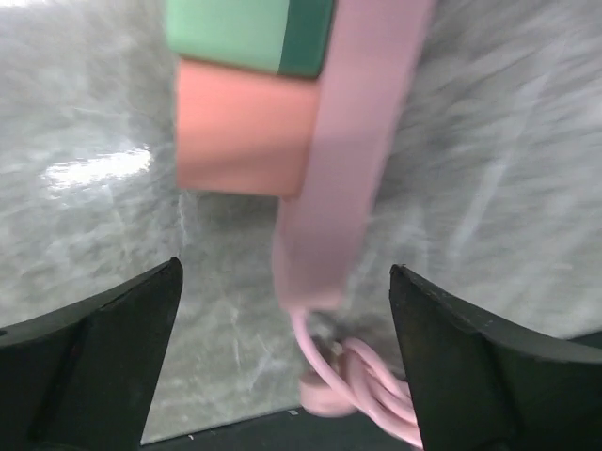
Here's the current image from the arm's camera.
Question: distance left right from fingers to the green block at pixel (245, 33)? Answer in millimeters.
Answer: left by 9 millimetres

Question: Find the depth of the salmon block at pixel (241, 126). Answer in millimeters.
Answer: about 112 millimetres

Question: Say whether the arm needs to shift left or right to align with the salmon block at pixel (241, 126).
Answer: left

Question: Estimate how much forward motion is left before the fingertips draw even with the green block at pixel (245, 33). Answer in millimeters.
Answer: about 21 millimetres

